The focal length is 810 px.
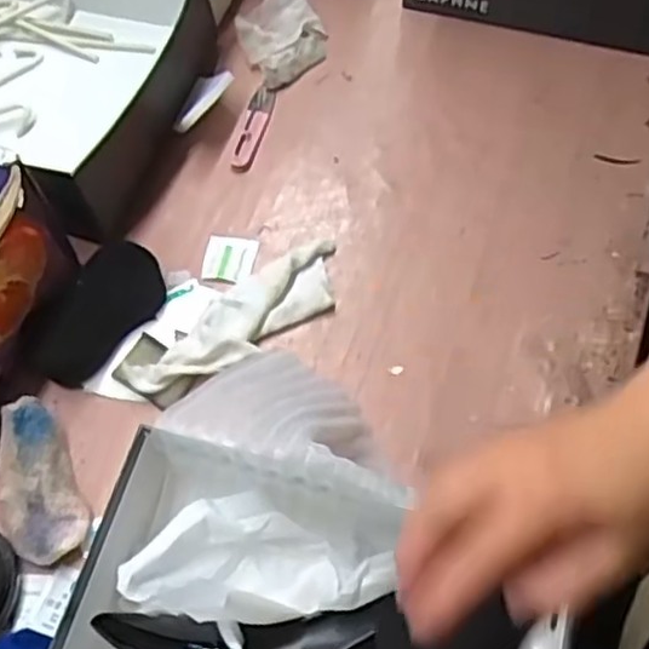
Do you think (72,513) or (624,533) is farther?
(72,513)

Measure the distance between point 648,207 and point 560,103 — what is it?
5.11 inches

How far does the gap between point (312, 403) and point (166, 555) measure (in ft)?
0.479

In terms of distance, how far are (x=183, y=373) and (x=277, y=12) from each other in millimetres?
388

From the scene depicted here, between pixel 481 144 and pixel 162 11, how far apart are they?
13.39 inches

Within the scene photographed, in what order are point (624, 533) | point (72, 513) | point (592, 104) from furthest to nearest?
point (592, 104)
point (72, 513)
point (624, 533)

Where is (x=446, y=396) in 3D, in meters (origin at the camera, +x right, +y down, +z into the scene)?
(0.095, 0.057, 0.636)

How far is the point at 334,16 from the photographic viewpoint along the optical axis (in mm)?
801

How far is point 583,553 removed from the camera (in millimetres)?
340

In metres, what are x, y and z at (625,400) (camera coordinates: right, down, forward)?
(0.135, 0.034, 0.364)

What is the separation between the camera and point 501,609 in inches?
13.61

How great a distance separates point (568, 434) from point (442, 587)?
8.5 centimetres

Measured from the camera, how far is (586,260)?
678mm

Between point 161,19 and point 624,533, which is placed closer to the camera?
point 624,533

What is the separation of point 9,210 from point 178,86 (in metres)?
0.256

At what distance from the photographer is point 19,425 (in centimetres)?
60.4

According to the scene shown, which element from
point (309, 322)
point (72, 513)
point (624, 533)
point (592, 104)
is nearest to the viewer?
point (624, 533)

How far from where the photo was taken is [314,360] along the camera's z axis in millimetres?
661

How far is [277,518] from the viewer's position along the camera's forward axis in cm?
55.6

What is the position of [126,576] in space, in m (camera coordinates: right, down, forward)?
(-0.126, 0.161, 0.515)

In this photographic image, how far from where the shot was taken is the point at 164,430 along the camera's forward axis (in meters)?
0.534

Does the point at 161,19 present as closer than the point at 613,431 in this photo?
No

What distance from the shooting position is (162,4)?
78.0 cm
